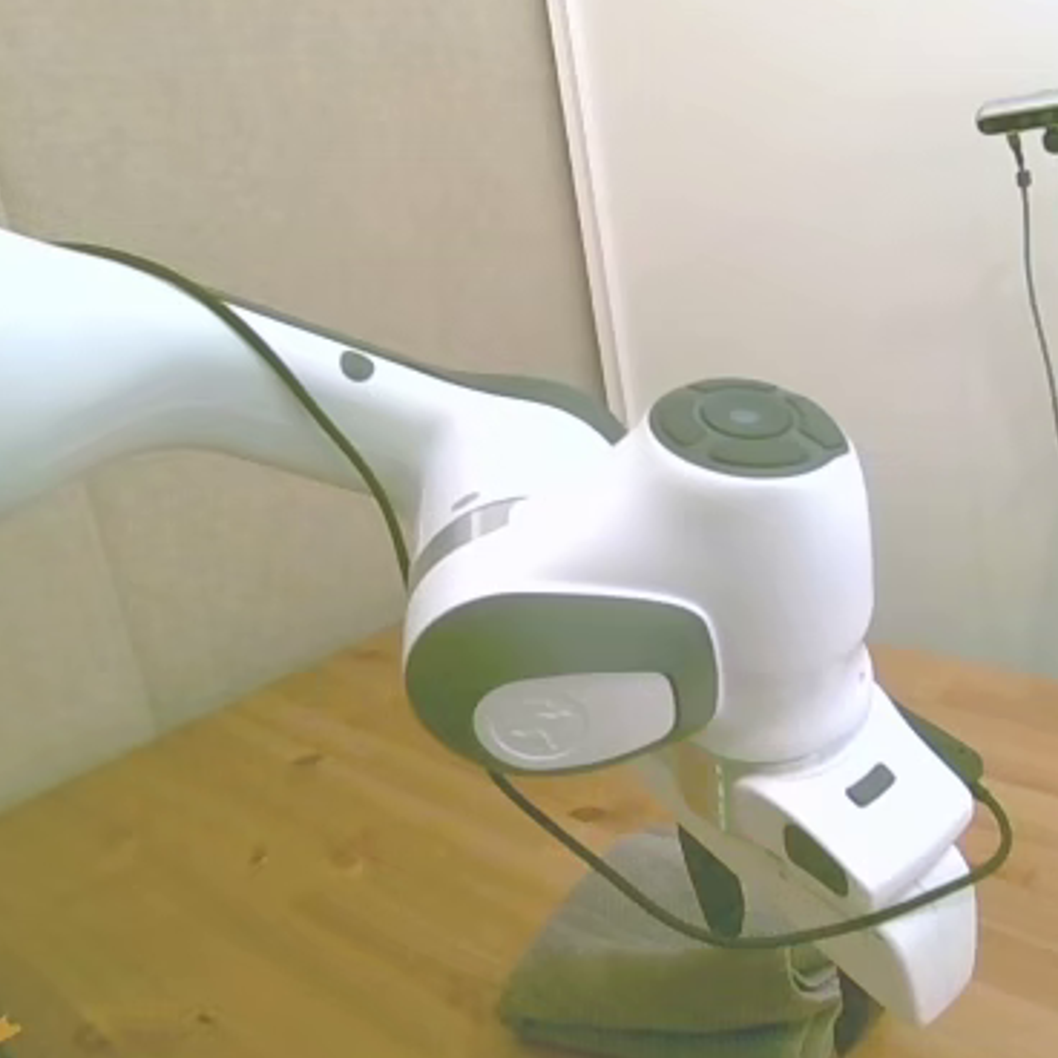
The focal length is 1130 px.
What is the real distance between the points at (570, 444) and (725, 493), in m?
0.103
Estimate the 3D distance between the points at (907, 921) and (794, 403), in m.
0.200
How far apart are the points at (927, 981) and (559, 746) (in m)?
0.176
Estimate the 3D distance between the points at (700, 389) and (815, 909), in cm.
23.7
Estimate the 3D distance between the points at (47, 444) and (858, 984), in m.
0.390
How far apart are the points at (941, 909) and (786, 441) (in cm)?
19.8
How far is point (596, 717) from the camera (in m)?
0.386
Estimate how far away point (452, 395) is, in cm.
46.9
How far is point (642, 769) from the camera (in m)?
0.561
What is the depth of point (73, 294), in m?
0.353
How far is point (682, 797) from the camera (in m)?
0.538
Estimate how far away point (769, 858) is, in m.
0.493
